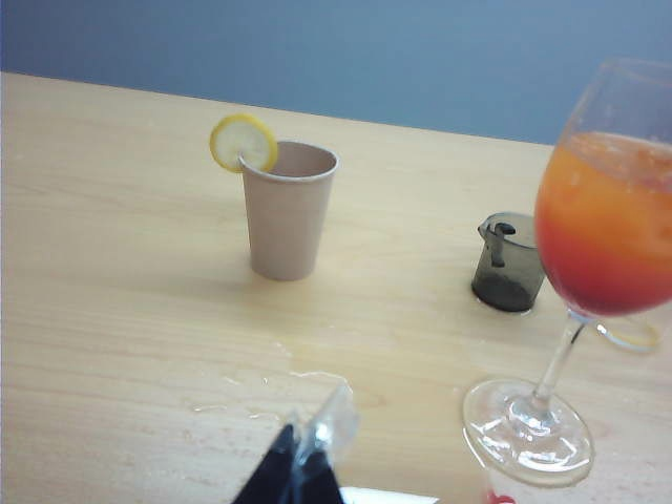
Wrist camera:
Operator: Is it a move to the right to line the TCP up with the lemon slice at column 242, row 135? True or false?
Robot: False.
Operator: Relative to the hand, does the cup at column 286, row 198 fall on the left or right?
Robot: Left.
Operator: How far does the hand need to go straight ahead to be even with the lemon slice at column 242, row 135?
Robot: 27.5 centimeters.
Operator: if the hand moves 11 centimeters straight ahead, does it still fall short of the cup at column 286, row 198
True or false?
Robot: True.
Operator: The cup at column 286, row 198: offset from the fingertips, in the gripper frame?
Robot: Left: 3.3 centimeters, down: 4.5 centimeters, forward: 23.6 centimeters.
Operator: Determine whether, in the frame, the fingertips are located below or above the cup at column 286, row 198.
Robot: Below.
